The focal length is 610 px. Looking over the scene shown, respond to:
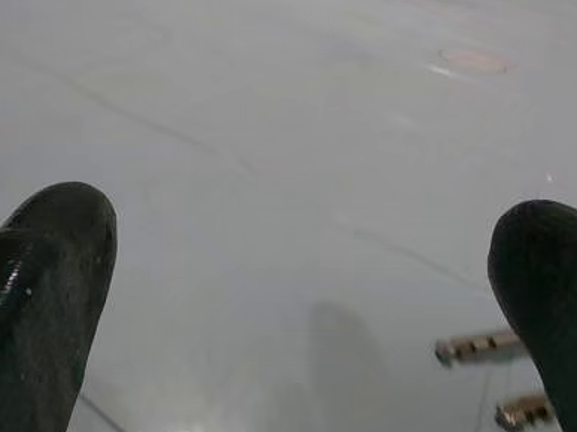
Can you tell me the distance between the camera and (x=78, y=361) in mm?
85

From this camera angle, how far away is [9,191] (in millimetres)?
197

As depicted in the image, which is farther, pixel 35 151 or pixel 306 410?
pixel 35 151

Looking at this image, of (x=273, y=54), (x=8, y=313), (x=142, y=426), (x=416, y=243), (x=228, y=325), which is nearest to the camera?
(x=8, y=313)

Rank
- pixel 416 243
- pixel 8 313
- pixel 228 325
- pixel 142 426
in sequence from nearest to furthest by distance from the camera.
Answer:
pixel 8 313 → pixel 142 426 → pixel 228 325 → pixel 416 243

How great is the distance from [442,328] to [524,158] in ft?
0.495

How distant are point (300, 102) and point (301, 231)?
12.5 centimetres

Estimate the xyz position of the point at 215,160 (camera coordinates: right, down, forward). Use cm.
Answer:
(-2.9, -2.2, 24.0)

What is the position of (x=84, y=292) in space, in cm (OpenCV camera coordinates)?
(-2.9, 1.1, 8.4)

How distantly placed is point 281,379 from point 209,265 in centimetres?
4.5

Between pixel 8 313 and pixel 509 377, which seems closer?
pixel 8 313

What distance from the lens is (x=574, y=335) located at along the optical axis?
82mm

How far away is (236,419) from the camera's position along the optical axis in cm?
13.8

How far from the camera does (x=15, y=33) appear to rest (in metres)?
0.336

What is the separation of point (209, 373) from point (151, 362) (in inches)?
0.56

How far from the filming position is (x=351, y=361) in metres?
0.159

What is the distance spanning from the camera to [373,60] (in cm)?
40.2

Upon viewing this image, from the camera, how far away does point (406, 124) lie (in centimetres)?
30.9

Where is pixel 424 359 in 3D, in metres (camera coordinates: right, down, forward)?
(0.036, 0.038, 0.163)

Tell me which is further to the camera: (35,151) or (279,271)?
(35,151)

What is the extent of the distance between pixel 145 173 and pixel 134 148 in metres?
0.021

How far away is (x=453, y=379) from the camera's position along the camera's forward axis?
0.523 ft

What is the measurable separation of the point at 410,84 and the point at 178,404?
0.922 feet
